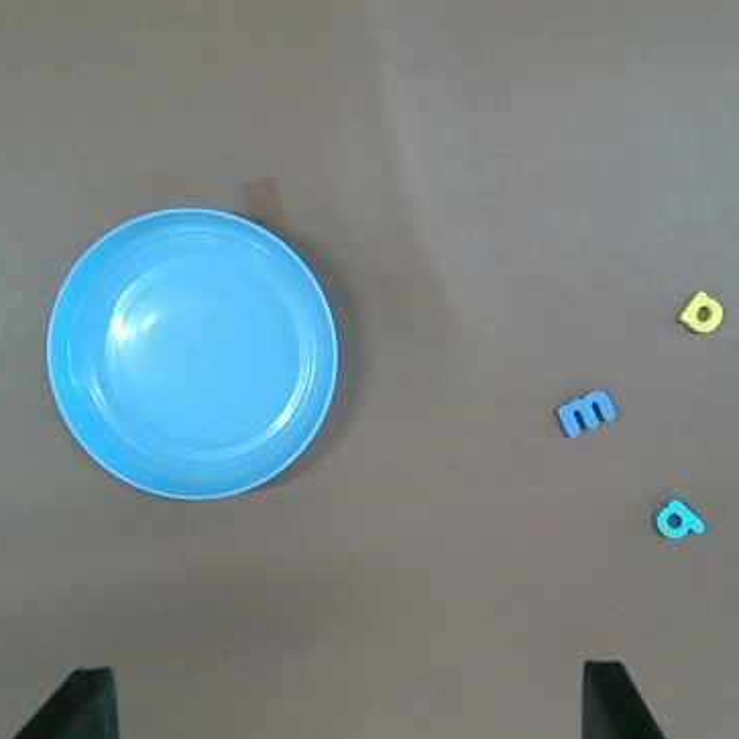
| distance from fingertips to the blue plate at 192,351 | 42 cm |
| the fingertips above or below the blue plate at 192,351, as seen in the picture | below |
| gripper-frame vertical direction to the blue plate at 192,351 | up |
